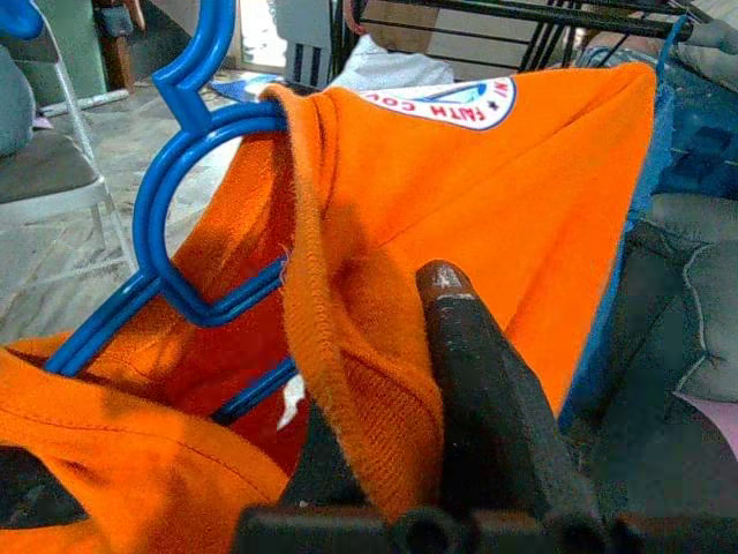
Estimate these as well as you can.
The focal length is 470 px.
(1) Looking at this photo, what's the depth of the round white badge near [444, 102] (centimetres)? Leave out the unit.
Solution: 14.5
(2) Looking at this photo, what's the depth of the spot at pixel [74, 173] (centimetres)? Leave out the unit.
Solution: 92.9
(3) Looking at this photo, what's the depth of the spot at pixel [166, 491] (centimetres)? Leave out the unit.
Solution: 14.9
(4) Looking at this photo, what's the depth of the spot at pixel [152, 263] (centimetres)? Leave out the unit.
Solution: 13.4
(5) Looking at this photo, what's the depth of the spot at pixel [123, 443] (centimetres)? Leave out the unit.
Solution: 14.5
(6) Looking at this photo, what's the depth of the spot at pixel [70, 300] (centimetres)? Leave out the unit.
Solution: 116.9
